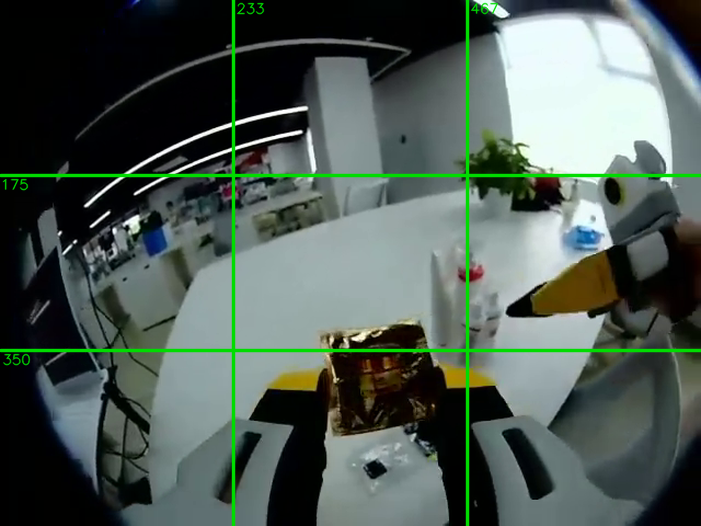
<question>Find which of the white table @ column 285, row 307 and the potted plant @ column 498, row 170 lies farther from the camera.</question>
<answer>potted plant</answer>
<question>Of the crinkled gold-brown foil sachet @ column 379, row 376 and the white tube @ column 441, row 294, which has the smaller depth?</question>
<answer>crinkled gold-brown foil sachet</answer>
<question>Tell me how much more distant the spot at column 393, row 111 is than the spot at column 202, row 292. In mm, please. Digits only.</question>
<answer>2145</answer>
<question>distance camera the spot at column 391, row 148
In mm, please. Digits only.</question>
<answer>3192</answer>
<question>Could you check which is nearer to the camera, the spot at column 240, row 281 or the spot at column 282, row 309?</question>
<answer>spot at column 282, row 309</answer>
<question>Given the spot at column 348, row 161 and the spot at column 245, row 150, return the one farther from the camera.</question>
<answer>spot at column 245, row 150</answer>
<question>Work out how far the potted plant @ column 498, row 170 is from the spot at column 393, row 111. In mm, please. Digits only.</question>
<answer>2777</answer>
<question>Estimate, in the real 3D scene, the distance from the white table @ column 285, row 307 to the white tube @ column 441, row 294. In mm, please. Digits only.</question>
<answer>398</answer>
